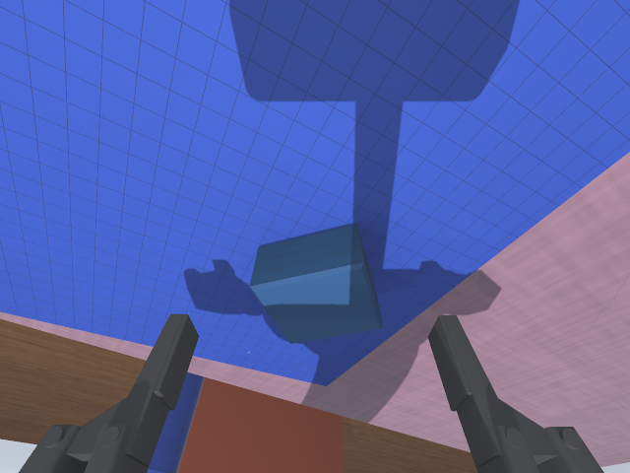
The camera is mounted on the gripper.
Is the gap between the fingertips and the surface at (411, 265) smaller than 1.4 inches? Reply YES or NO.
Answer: NO
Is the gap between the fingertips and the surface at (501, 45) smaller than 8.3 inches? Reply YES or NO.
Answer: YES
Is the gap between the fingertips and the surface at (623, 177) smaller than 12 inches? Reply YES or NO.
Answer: YES
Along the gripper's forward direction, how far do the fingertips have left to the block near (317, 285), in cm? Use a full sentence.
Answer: The axial distance from the jaws to the block near (317, 285) is 1.1 centimetres.
